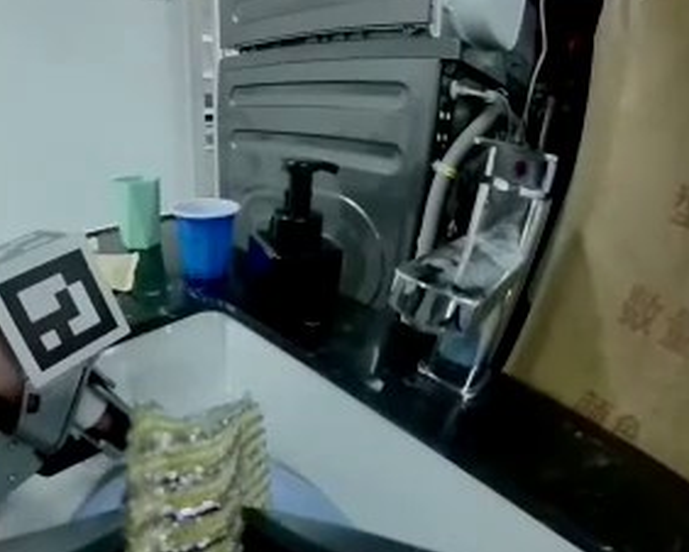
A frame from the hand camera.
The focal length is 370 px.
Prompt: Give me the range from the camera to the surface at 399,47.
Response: 0.534 m.

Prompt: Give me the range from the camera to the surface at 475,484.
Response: 0.224 m.

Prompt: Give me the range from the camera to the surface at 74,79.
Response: 1.485 m.

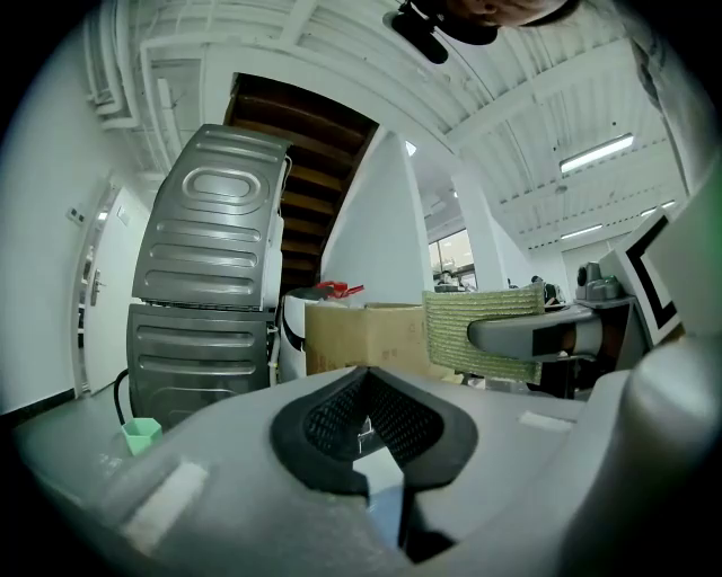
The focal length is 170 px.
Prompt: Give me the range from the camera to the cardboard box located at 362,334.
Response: 0.435 m.

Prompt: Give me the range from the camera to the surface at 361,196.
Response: 1.627 m.

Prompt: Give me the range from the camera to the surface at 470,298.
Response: 0.155 m.

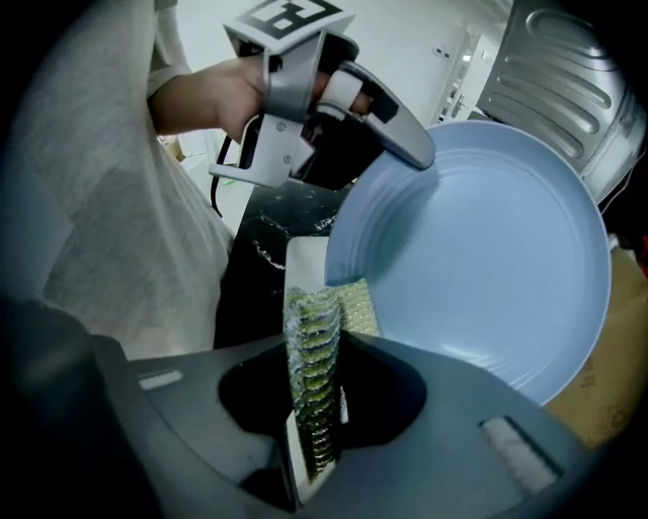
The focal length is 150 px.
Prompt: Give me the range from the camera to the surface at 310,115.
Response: 0.085 m.

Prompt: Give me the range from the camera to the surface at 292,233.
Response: 0.254 m.

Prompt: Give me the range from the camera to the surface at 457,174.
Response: 0.108 m.

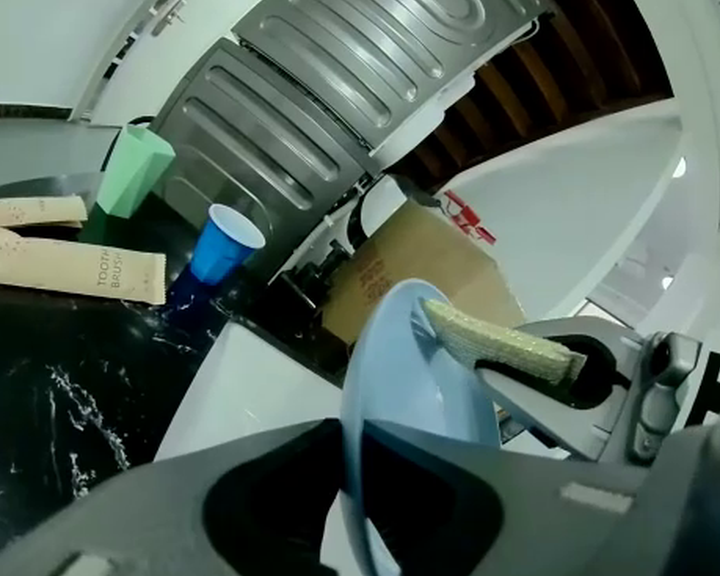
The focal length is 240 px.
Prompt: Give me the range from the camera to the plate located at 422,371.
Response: 0.167 m.

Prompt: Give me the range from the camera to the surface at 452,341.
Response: 0.167 m.

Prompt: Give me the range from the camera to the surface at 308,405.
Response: 0.322 m.

